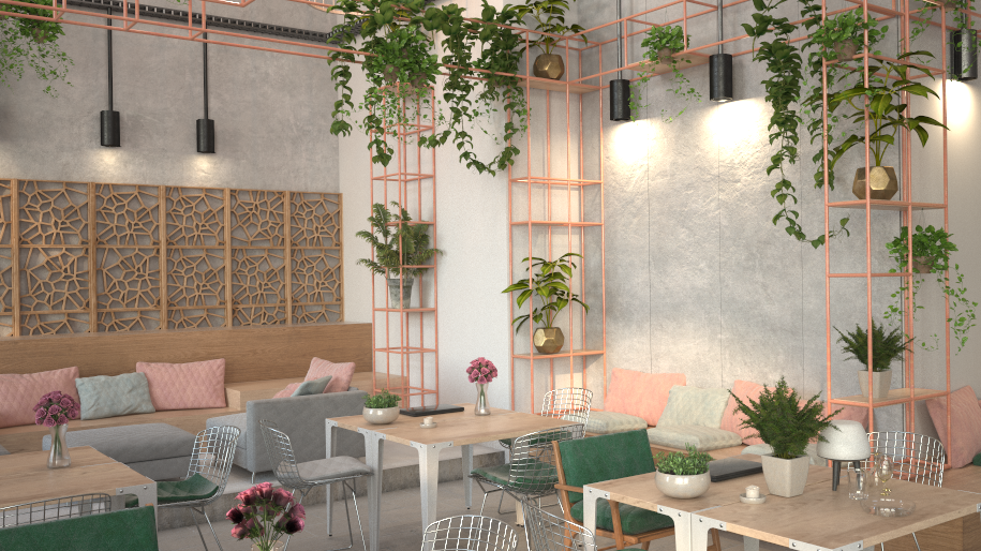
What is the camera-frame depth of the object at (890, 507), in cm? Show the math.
Edges: (860, 505), (915, 508)
Actual span parallel to the image plane ≈ 22.7 cm
Apparent span = √((915 − 860)² + (508 − 505)²) = 55 px
Focal length ≈ 950 px
Distance from the camera = focal length × actual span ÷ apparent span = 950 × 22.7 ÷ 55 = 392.1 cm
